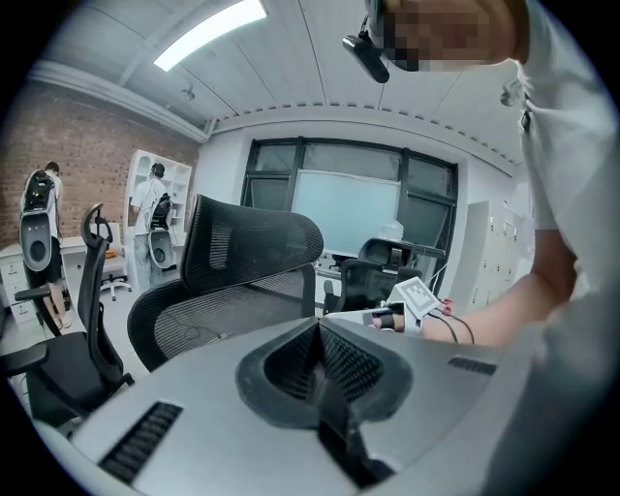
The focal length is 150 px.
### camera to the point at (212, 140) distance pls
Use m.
About 2.191 m from the camera.

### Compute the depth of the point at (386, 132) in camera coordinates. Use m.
Looks like 1.612 m.

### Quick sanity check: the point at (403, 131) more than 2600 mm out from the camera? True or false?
False

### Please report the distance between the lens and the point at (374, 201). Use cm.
Looks like 208.6 cm.

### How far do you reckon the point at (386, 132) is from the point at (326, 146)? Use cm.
approx 97.5 cm

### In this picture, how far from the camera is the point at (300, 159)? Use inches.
Close to 87.6 in.

